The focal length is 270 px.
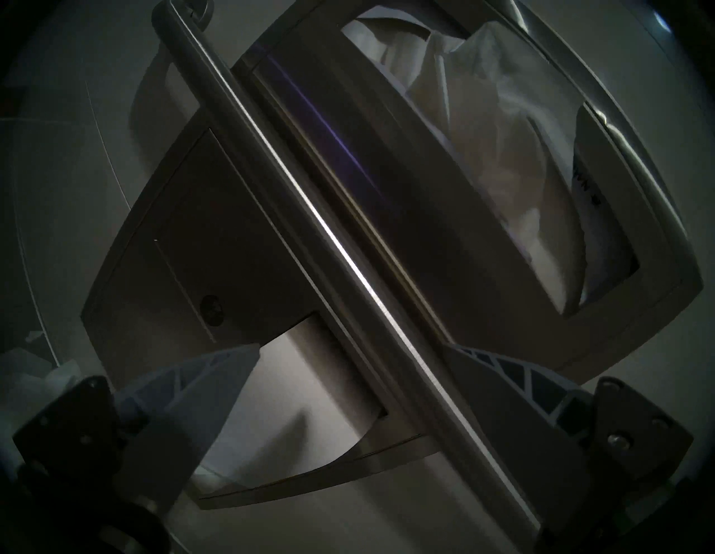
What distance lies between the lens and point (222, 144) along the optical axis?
268 millimetres

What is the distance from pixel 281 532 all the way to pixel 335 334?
37.5cm

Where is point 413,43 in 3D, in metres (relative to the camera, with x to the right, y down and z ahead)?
(0.051, -0.194, 0.200)

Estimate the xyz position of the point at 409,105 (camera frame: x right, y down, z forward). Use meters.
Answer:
(0.046, -0.137, 0.208)

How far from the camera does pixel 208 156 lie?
0.905ft

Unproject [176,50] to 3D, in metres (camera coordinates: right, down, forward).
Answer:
(-0.158, -0.202, 0.195)

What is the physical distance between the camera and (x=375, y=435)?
26.4 centimetres

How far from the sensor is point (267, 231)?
267 millimetres

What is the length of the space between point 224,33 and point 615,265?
0.45 meters

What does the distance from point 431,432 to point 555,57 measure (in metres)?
0.30

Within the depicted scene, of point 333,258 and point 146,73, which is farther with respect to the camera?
point 146,73

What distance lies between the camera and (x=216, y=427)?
79 millimetres

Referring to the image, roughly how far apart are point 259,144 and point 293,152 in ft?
0.20

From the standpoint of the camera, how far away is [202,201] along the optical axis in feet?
0.94

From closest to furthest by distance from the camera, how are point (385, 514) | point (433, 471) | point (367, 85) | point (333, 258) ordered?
1. point (333, 258)
2. point (367, 85)
3. point (433, 471)
4. point (385, 514)

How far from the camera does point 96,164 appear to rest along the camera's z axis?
357mm

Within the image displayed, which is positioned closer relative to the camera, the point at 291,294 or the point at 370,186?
the point at 370,186

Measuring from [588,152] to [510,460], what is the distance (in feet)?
0.73

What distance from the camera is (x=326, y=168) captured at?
23.9 cm

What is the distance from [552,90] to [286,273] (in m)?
0.26

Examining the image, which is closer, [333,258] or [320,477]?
[333,258]

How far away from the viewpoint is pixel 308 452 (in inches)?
9.02

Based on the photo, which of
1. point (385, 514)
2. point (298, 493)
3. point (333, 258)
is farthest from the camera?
point (298, 493)
